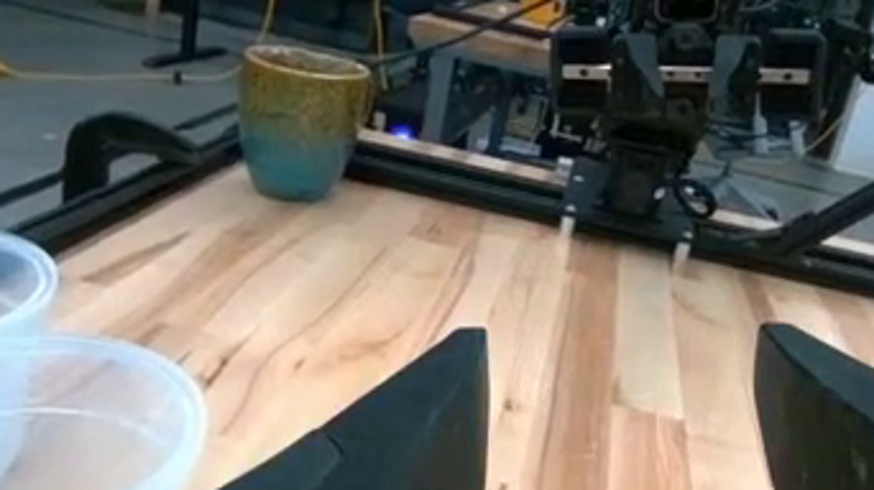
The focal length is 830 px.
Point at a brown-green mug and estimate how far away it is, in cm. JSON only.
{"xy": [307, 88], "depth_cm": 66.3}
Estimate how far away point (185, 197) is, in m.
0.65
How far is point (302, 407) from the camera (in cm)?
42.4
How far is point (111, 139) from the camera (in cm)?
65.1
